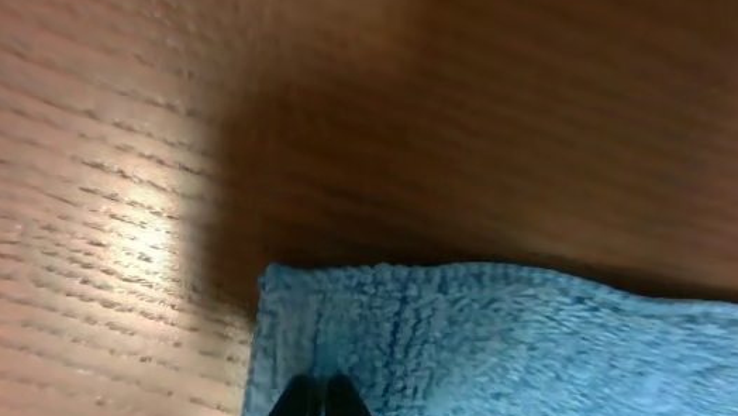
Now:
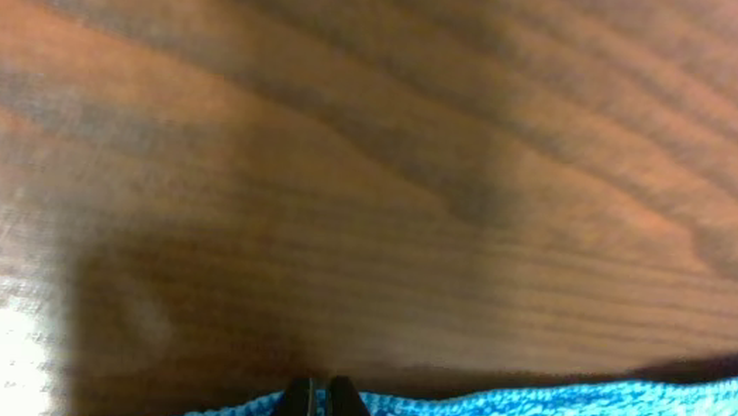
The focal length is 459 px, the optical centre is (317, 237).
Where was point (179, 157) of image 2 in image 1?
out of view
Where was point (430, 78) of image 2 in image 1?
out of view
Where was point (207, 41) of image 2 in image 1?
out of view
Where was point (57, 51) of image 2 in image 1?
out of view
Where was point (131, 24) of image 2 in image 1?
out of view
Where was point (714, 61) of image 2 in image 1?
out of view
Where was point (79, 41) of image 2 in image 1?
out of view
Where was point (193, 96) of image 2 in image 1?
out of view
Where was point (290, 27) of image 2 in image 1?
out of view
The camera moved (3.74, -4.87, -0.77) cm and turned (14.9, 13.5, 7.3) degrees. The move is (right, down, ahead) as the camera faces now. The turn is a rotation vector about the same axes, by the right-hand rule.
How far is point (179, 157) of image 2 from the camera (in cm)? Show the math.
Match in image 1: out of view, so can't triangulate
Estimated depth ~ 8.8 cm
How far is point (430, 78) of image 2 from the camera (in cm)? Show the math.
Match in image 1: out of view, so can't triangulate
Estimated depth ~ 10.1 cm
